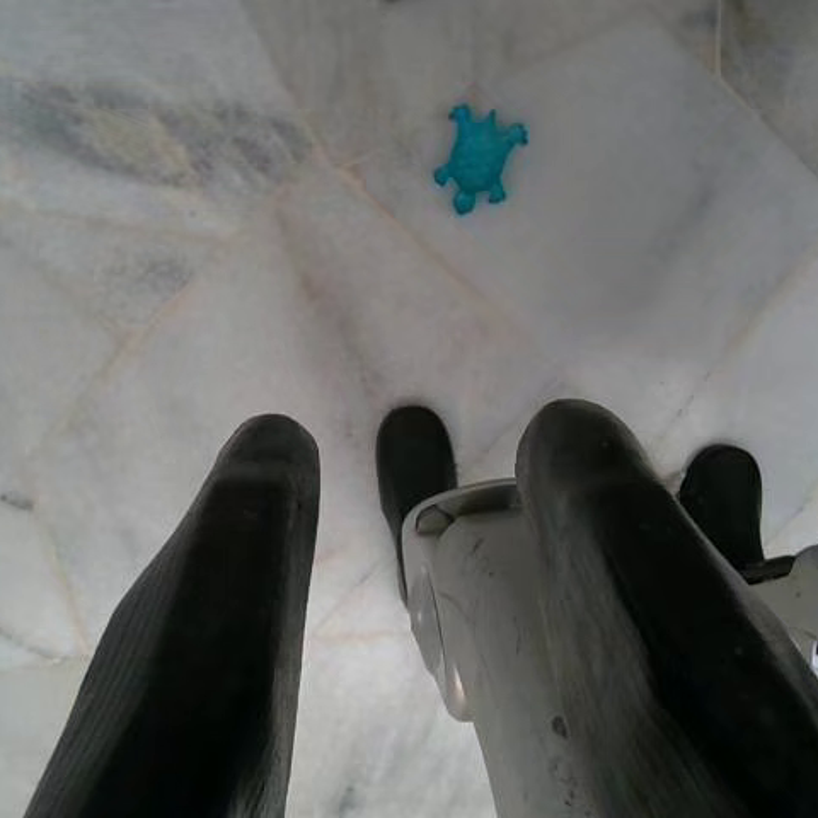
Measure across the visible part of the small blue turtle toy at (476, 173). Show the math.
Physical size ≈ 9.2 cm
Opposite edges: (466, 213), (493, 111)
Apparent size = √((493 − 466)² + (213 − 111)²) = 106 px
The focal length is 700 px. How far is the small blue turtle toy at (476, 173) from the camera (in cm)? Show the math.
Distance = focal length × physical size / apparent size = 700 × 9.2 / 106 = 60.8 cm
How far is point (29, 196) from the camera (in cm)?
63.5
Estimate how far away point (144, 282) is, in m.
0.64
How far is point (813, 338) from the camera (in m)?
0.64
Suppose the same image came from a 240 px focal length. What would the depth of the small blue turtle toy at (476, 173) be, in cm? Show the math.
Distance = focal length × physical size / apparent size = 240 × 9.2 / 106 = 20.8 cm
